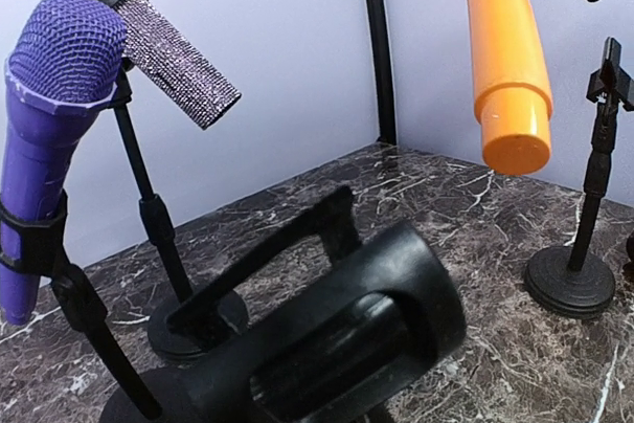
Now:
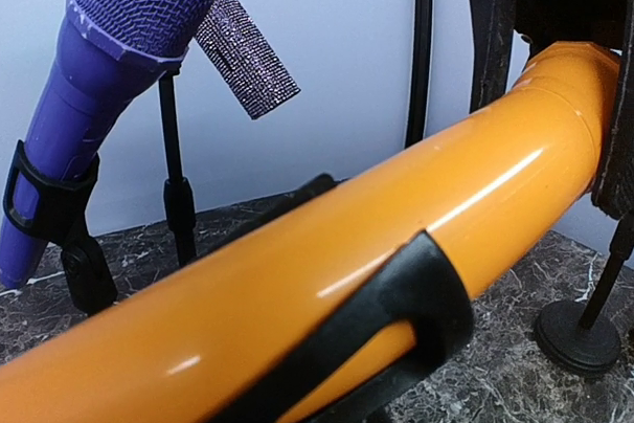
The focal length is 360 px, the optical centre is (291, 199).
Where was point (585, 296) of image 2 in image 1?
[574, 239]
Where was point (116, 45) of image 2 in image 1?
[49, 103]
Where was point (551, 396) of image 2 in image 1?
[549, 343]
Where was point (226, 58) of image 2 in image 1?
[166, 79]
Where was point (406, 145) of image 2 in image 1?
[379, 119]
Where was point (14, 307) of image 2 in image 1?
[27, 344]
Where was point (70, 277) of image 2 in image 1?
[63, 304]
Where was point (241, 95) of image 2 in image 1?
[187, 110]
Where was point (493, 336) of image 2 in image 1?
[483, 293]
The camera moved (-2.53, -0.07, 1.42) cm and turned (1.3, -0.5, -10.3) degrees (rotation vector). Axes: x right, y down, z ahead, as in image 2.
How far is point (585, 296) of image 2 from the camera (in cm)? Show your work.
Same point in image 1: (574, 239)
Lens distortion: too large to triangulate
Depth by eye ≈ 34.2 cm
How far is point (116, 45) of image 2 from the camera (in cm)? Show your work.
Same point in image 1: (49, 103)
Lens distortion: too large to triangulate
Depth by eye ≈ 9.0 cm
